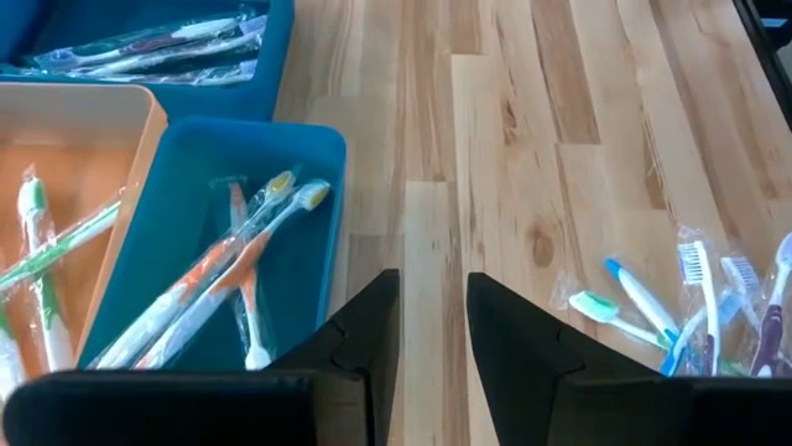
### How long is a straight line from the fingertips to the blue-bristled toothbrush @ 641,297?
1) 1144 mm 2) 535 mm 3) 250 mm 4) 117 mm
3

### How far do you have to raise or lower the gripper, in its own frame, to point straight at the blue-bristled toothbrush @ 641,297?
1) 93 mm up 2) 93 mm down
2

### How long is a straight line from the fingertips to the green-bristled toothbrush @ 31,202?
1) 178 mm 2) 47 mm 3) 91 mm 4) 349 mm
4

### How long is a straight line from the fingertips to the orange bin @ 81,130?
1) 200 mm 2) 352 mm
2

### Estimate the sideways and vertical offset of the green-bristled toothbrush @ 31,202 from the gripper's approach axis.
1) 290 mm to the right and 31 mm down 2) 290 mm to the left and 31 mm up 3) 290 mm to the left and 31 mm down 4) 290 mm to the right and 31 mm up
3

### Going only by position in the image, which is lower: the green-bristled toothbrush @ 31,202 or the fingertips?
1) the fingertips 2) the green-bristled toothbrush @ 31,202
1

